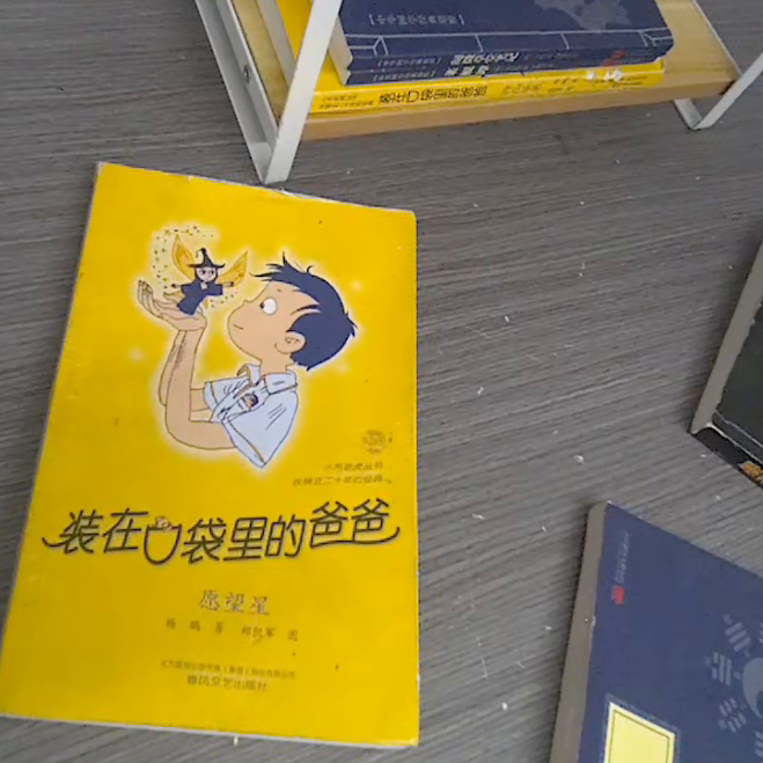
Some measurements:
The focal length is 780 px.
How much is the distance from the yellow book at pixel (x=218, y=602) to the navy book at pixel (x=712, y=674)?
0.207 m

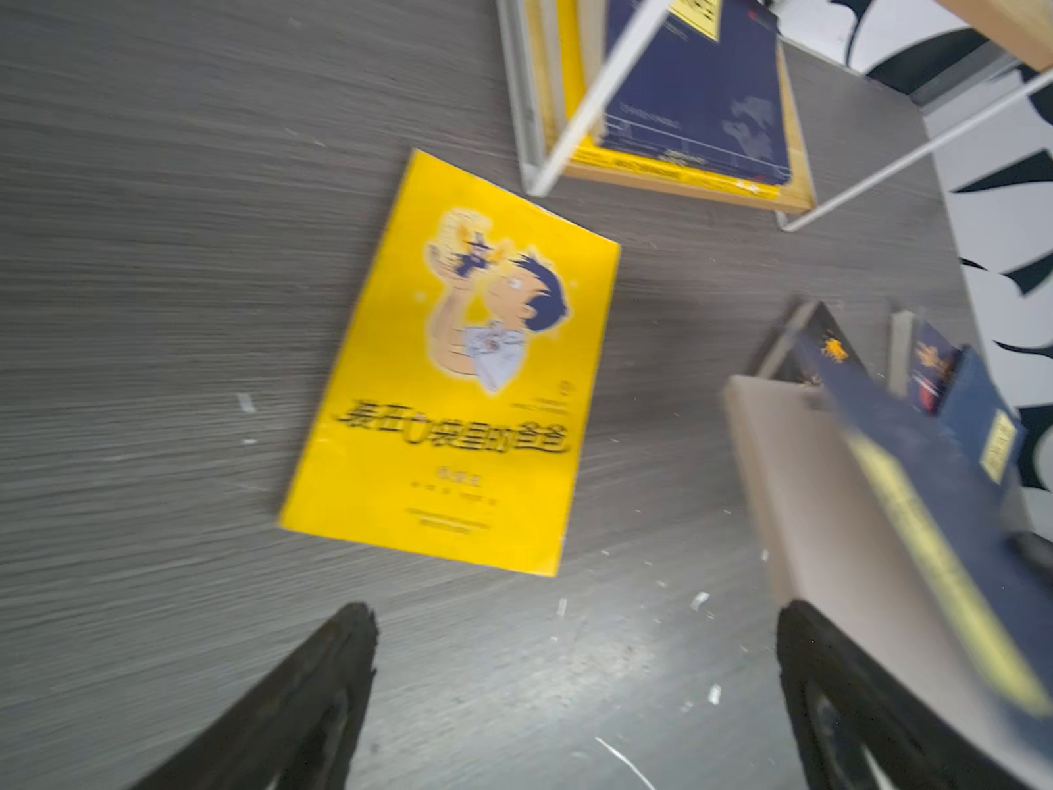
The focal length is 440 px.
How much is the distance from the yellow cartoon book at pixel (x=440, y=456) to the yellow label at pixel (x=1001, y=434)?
0.659 m

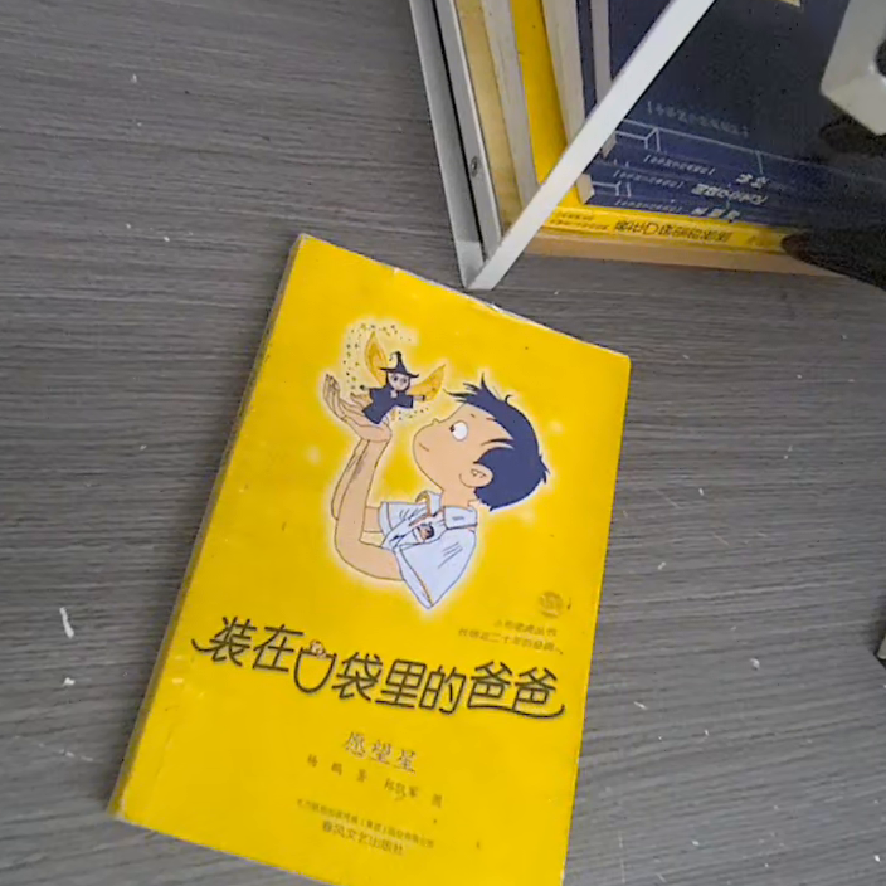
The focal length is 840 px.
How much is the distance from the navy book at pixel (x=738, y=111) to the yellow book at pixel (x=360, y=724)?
0.275 m

